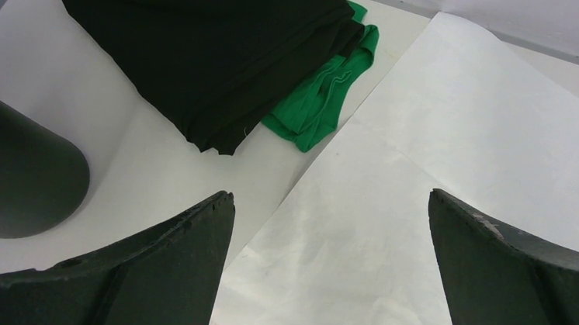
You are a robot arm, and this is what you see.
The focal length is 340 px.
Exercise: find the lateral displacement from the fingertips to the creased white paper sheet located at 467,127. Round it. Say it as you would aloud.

Right: eighteen centimetres.

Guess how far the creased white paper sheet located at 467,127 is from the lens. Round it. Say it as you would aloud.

Forty-three centimetres.

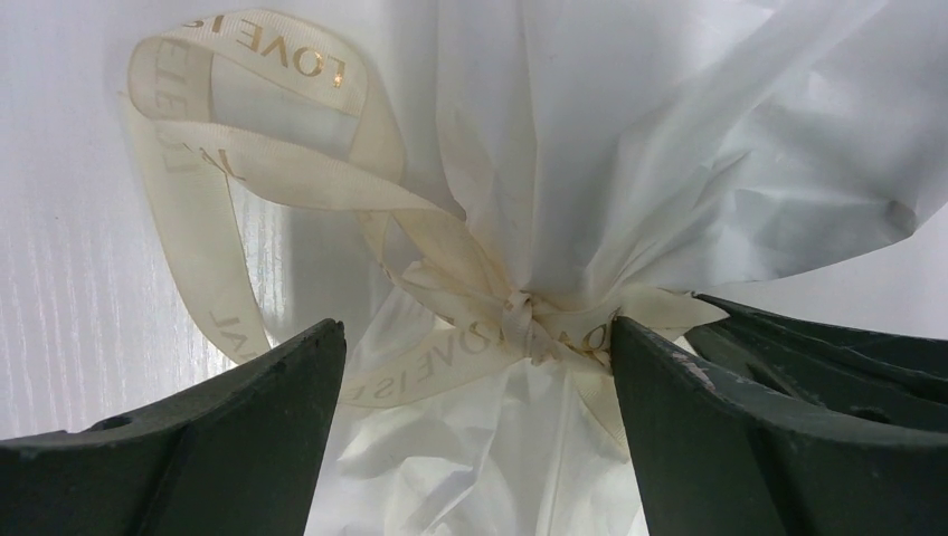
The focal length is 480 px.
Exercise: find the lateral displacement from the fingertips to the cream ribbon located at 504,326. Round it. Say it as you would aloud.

Right: one centimetre.

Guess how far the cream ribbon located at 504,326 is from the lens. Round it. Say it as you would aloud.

Fifteen centimetres.

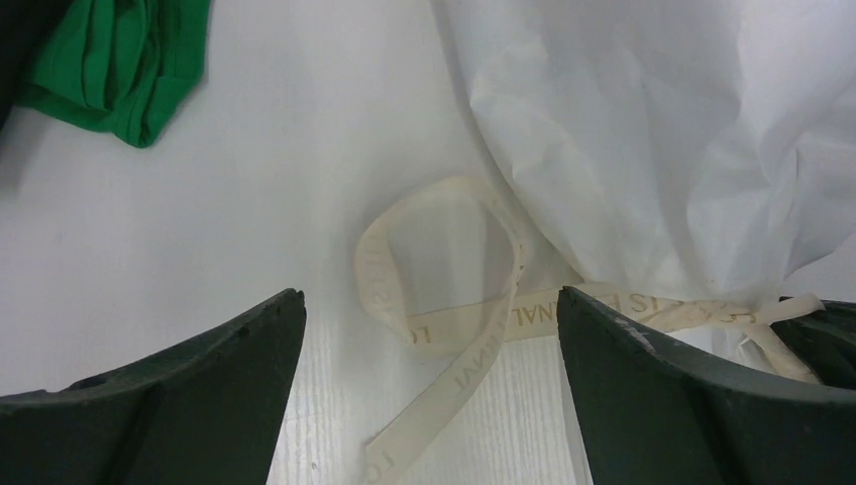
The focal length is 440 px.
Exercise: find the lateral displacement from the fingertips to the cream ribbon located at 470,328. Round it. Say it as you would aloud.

Right: two centimetres.

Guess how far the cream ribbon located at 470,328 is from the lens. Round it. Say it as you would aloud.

Twenty-four centimetres.

